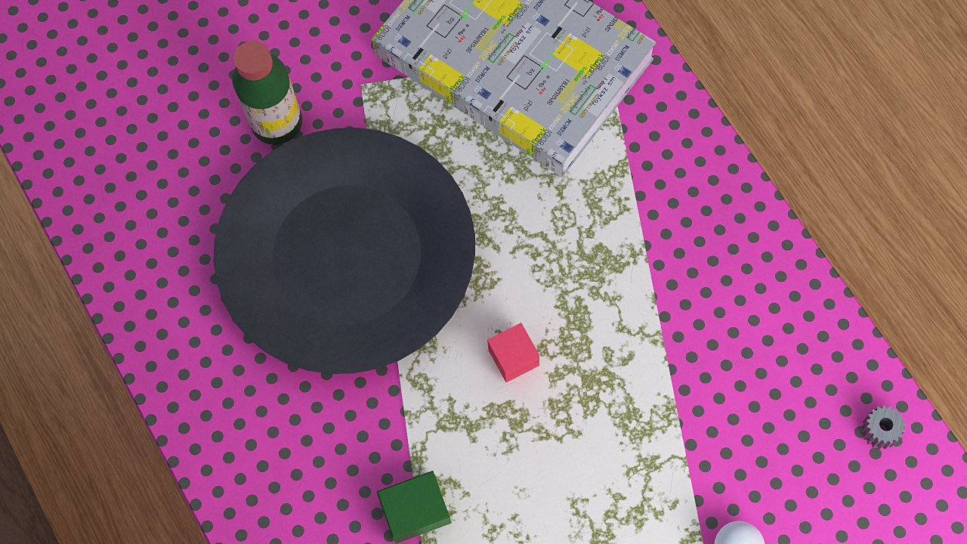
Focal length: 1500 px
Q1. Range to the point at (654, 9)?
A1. 2.16 m

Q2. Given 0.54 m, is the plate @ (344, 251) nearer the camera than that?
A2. Nope

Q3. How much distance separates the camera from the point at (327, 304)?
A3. 1.29 m

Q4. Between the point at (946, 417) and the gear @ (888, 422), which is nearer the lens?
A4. The gear @ (888, 422)

